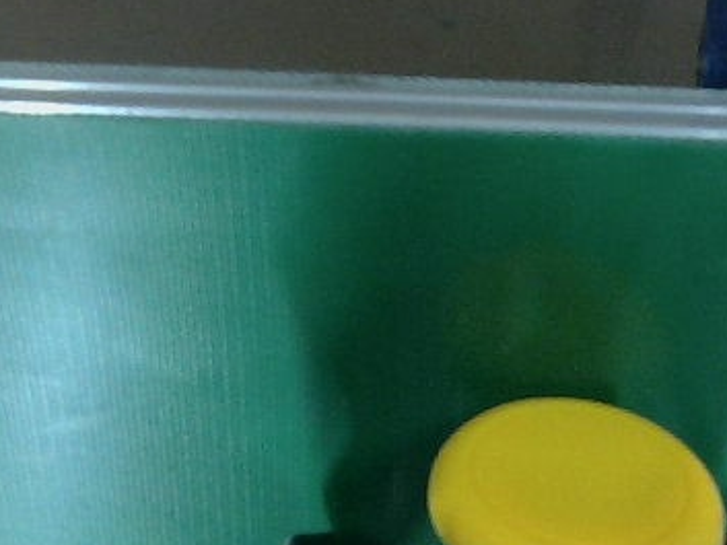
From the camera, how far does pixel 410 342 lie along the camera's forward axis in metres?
0.143

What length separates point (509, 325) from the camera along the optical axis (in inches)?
5.53

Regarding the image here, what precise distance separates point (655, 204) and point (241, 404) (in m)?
0.069

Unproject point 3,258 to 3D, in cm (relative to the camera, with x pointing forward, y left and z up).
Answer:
(14.3, 5.2, 0.2)

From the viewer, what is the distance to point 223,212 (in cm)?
13.7

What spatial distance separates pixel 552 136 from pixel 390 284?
32mm

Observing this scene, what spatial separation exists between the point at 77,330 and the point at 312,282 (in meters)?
0.036

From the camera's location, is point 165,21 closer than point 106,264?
No

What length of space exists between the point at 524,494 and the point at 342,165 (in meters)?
0.051

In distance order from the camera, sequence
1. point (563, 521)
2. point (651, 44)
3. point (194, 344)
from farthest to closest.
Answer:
1. point (651, 44)
2. point (194, 344)
3. point (563, 521)

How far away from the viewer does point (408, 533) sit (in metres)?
0.157

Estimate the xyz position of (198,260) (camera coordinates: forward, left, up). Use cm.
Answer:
(14.1, 2.4, 0.2)

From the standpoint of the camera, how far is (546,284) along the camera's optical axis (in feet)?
0.450

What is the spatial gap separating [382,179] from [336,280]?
17 millimetres

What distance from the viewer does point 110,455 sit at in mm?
156

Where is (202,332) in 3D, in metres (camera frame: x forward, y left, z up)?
(0.146, 0.024, -0.009)

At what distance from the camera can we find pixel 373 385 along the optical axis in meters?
0.147

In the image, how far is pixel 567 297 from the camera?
0.452 feet

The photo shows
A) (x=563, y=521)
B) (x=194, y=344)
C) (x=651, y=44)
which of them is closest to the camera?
(x=563, y=521)

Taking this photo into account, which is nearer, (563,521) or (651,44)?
(563,521)

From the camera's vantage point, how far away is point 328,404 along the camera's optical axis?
0.149 meters

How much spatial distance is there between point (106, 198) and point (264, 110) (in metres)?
0.026
